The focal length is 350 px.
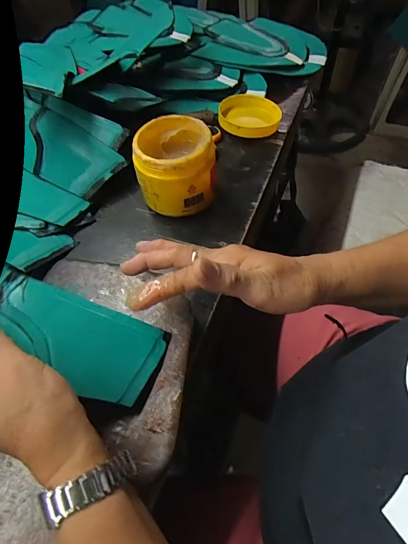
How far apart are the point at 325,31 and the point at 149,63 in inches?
56.80

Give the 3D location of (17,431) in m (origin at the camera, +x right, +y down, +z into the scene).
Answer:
(-0.111, 0.095, 0.208)

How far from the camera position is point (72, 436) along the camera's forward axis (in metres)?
0.216

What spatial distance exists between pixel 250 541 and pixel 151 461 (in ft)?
0.548

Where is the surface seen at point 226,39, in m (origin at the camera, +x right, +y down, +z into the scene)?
(0.039, -0.412, 0.622)

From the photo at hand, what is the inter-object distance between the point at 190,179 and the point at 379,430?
0.291 meters

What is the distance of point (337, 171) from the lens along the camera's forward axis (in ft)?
4.979

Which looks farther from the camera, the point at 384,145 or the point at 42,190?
the point at 384,145

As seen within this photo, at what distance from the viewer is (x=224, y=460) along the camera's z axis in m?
0.897

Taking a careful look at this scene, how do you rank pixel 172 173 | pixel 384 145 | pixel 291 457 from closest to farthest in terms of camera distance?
1. pixel 291 457
2. pixel 172 173
3. pixel 384 145

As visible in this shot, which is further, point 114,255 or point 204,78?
point 204,78

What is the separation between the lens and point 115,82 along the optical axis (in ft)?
1.672

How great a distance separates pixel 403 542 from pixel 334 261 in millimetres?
179

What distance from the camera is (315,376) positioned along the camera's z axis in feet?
1.114

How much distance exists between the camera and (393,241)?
30.1cm

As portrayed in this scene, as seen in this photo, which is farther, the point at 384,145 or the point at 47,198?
the point at 384,145

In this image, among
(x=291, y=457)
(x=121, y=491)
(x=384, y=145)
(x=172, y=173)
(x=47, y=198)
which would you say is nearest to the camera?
(x=121, y=491)

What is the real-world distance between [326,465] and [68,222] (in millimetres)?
368

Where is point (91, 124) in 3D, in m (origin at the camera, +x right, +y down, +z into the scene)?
(-0.146, -0.192, 0.457)

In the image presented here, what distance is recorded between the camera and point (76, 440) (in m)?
0.216

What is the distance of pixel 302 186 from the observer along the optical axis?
1561 mm

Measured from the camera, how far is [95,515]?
20.2 centimetres

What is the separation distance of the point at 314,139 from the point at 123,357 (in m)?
1.621
